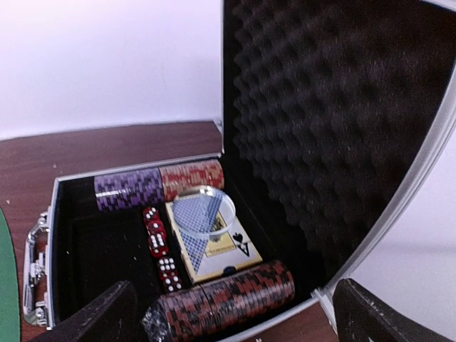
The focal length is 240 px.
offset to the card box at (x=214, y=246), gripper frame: left by 0.7 inches, down by 2.3 inches, forward by 3.9 inches
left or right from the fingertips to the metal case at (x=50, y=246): left
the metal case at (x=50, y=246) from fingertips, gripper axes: left by 6.2 inches, down by 1.5 inches, forward by 2.2 inches
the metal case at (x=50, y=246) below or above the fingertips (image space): above
